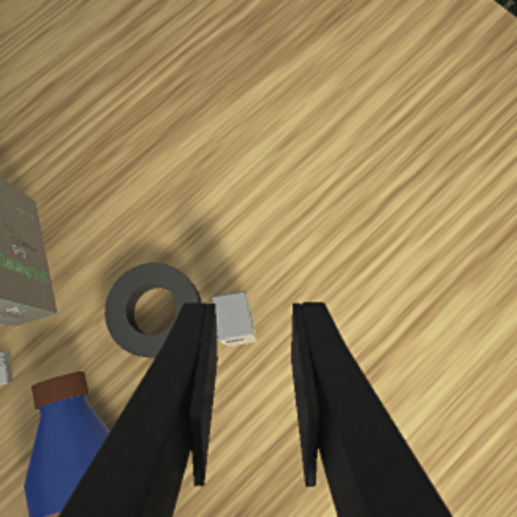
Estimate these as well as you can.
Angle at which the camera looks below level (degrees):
78
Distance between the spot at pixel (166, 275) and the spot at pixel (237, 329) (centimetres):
7.8
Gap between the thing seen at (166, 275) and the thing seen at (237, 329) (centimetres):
1.4
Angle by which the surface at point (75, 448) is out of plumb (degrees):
55
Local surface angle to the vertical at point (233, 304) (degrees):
90
